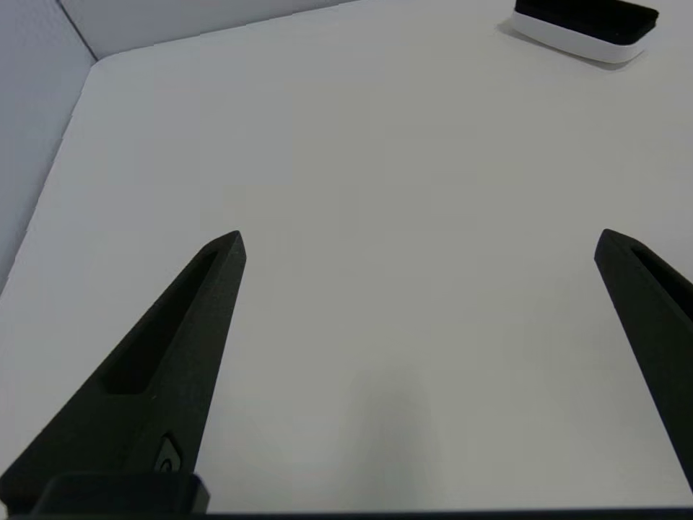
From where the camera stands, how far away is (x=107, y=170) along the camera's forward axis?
45.0cm

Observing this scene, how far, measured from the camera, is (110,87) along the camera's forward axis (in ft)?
1.80

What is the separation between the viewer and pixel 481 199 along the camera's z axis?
1.104 feet

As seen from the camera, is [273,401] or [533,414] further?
[273,401]

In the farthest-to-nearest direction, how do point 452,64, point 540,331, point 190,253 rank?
point 452,64 > point 190,253 > point 540,331

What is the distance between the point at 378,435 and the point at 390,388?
0.03m

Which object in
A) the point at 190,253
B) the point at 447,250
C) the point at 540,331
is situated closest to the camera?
the point at 540,331

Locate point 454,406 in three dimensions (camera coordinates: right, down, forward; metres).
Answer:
(0.059, 0.081, 0.249)

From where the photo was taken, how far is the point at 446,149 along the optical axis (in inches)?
14.87

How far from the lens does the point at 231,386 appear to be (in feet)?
0.94

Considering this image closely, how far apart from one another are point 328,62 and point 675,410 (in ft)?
1.58

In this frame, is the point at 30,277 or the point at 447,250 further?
the point at 30,277

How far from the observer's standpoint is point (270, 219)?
367 mm

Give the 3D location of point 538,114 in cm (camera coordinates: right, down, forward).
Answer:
(16.3, -12.4, 38.2)

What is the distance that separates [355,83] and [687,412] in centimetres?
43.5

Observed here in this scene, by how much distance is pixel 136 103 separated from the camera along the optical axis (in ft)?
1.69

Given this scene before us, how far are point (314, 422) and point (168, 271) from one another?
0.17 metres

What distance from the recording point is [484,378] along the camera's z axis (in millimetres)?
255

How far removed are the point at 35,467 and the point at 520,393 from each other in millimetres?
230

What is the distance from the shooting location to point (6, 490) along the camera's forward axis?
0.212 ft

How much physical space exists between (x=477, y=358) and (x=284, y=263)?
0.15 meters

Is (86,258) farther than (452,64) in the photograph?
No

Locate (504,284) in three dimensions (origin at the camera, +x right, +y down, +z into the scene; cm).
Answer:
(10.1, 1.6, 28.9)
